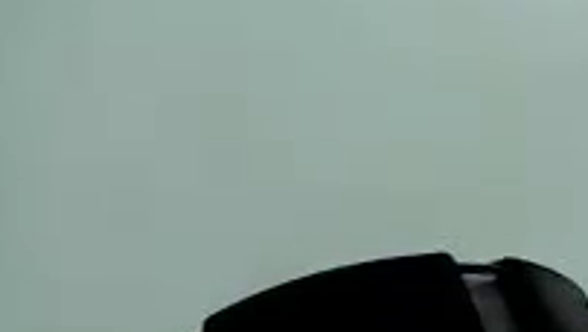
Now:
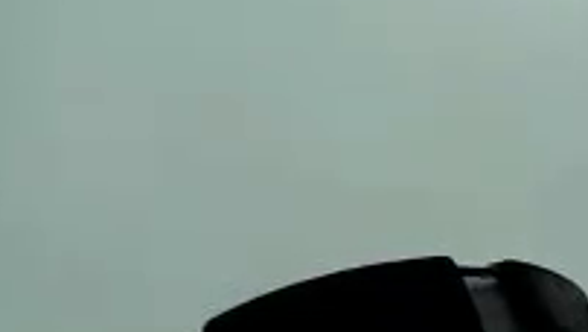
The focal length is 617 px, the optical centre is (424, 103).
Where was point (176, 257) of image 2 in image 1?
[190, 262]
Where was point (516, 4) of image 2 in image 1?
[534, 12]
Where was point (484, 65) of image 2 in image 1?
[501, 73]
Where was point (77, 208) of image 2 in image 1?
[92, 213]
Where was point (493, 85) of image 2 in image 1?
[510, 93]
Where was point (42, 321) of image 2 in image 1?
[55, 324]
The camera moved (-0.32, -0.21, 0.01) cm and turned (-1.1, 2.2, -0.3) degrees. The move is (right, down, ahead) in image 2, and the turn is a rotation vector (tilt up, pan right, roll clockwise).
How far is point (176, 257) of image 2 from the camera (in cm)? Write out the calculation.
Same point in image 1: (190, 262)
Lens distortion: too large to triangulate
Depth: about 17.6 cm
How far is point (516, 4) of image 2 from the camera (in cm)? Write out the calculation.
Same point in image 1: (534, 12)
Lens distortion: small
Corrected for the turn = (534, 12) rotated by (1.1, -2.2, 0.3) degrees = (511, 1)
Disparity in x = 511 - 516 = -5 px, too small to triangulate
Depth: about 36.5 cm
